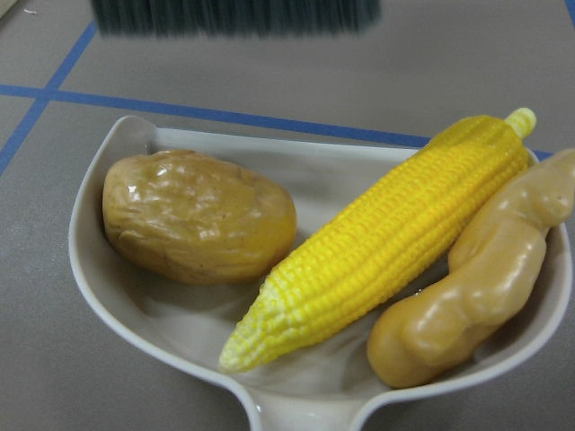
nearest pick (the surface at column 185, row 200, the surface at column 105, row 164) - the surface at column 185, row 200
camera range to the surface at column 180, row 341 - 199 mm
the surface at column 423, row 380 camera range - 167 mm
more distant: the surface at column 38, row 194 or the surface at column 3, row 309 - the surface at column 38, row 194
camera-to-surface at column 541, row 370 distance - 195 mm
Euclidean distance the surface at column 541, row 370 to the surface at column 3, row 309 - 263 mm
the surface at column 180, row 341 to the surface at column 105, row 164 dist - 102 mm
